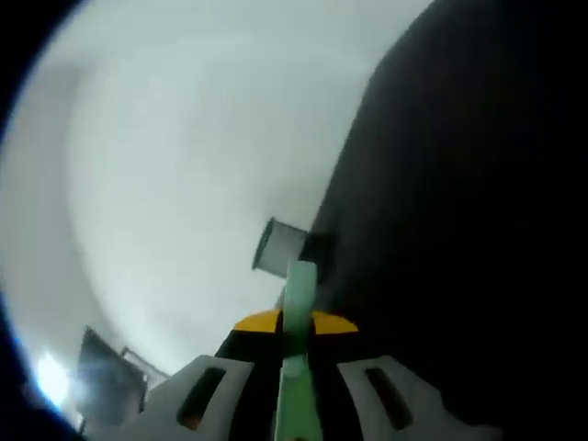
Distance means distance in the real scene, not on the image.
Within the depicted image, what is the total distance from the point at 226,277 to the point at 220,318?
27.1 cm

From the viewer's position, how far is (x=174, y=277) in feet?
2.29

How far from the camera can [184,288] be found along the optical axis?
718 mm

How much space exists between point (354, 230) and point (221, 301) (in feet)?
2.34

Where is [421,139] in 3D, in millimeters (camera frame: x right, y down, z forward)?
(96, -63, 114)

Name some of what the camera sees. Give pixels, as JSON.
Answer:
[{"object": "black mesh cup", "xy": [281, 249]}]

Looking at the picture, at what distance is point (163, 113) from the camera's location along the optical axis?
1.478 feet

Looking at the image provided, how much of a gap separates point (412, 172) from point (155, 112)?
0.72 meters

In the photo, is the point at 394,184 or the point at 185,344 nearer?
the point at 394,184

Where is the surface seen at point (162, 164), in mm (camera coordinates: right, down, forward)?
(-445, -194, 519)

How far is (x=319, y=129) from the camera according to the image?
46.1cm

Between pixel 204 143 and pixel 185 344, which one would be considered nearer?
pixel 204 143

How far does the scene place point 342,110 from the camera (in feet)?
1.43

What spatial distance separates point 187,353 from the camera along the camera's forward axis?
1003 millimetres

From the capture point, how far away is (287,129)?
467mm

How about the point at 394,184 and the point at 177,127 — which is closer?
the point at 394,184

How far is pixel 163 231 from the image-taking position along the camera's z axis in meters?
0.62

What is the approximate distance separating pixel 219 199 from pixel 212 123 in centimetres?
23.1
